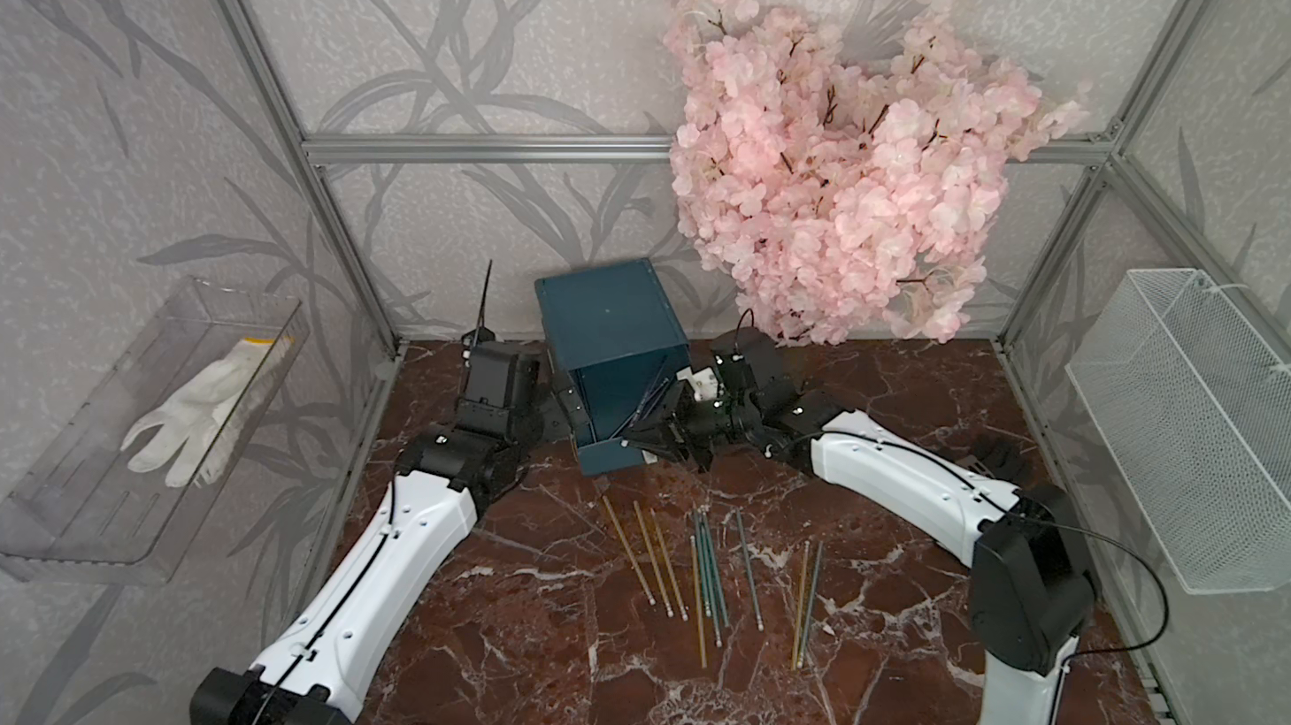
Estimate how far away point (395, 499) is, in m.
0.510
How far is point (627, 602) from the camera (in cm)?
90.8
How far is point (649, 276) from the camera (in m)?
1.011
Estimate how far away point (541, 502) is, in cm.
101.4
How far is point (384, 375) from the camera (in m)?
1.224
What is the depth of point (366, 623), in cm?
44.3
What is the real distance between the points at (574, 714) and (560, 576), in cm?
18.7
